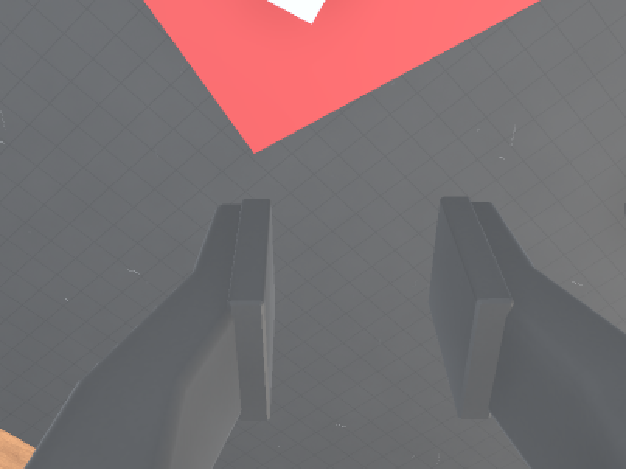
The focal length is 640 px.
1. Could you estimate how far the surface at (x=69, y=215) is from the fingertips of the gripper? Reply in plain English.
Right now, the surface at (x=69, y=215) is 17.2 in from the gripper tips.
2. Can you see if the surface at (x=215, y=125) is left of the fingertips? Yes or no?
Yes.
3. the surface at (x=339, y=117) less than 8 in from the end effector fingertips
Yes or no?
No.
